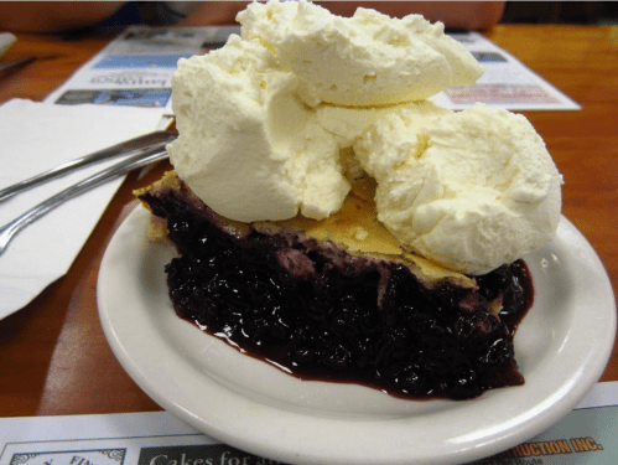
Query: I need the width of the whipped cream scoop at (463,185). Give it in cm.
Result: Somewhere near 7.0 centimetres.
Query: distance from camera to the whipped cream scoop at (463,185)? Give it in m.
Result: It's roughly 0.200 metres from the lens.
